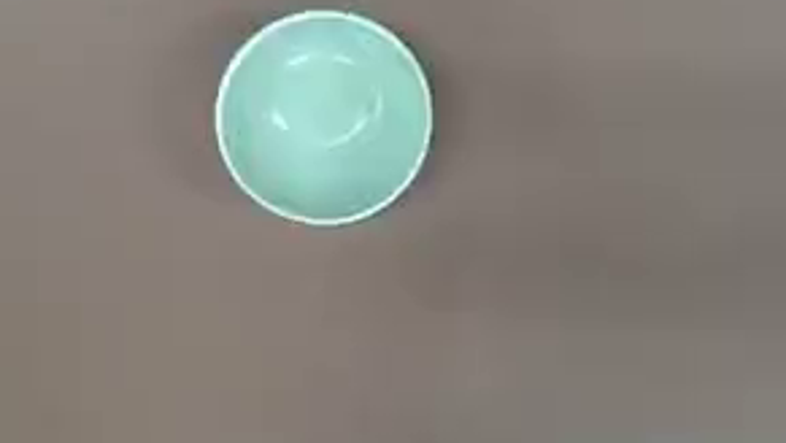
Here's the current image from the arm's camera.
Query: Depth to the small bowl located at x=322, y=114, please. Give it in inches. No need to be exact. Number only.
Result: 24
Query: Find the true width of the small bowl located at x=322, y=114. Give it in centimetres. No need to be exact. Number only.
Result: 13
